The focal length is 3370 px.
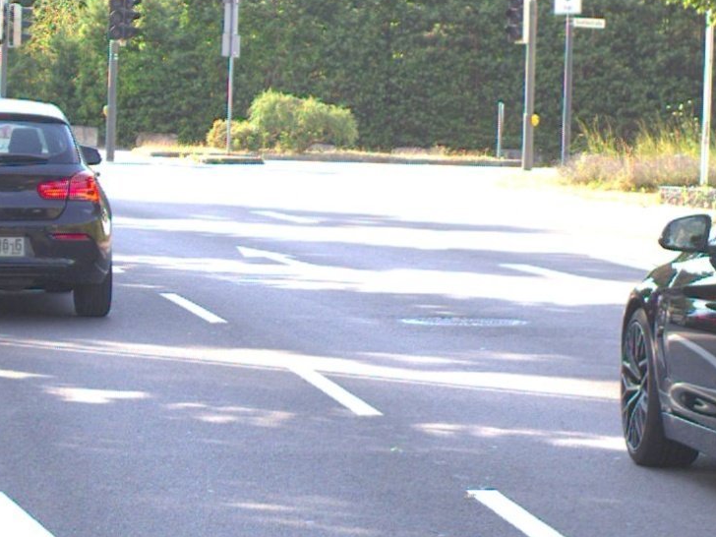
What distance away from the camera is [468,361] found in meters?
19.3

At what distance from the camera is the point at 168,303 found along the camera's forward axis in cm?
2399

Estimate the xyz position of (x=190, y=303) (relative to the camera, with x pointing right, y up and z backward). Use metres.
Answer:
(-1.19, -0.25, -24.05)

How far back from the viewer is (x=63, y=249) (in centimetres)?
2081

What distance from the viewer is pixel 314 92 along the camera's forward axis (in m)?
74.4

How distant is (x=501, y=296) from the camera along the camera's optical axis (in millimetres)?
25480

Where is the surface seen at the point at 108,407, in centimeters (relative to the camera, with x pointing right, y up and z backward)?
(-119, -66, -1613)

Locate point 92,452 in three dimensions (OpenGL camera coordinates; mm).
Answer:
(-1121, -775, -14252)

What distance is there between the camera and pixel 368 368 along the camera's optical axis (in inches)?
740

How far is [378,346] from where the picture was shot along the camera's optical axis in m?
20.4

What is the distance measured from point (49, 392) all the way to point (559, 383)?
9.60 feet

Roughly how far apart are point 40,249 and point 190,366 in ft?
8.69

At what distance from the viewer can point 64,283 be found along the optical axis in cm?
2127

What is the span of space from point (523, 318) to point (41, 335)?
4.06m

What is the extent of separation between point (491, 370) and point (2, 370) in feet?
8.95

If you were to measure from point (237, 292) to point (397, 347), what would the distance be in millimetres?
5298

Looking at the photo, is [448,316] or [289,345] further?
[448,316]

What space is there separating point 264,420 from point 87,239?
5318 mm

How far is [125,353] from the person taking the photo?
1939 cm
